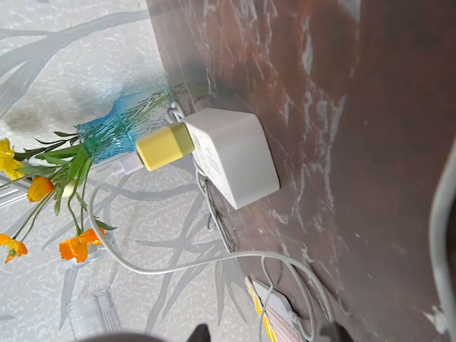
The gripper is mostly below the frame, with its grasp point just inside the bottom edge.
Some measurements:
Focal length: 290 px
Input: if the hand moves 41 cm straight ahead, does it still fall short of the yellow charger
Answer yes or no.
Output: no
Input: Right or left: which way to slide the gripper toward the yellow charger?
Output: left
